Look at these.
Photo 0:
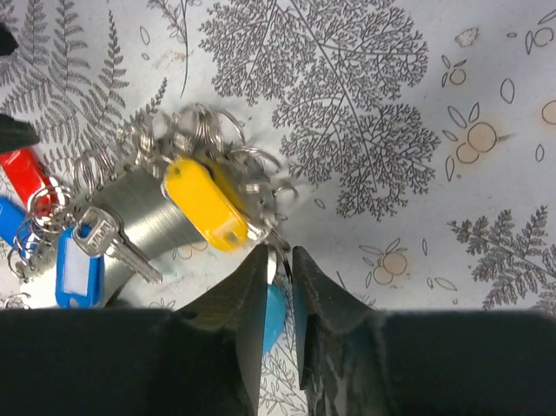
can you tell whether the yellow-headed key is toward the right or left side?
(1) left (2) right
(1) left
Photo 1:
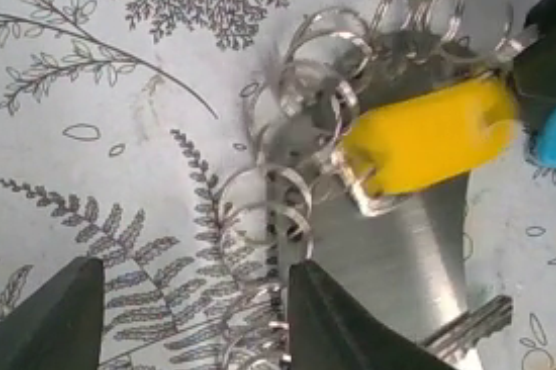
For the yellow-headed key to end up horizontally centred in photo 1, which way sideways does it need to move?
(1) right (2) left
(2) left
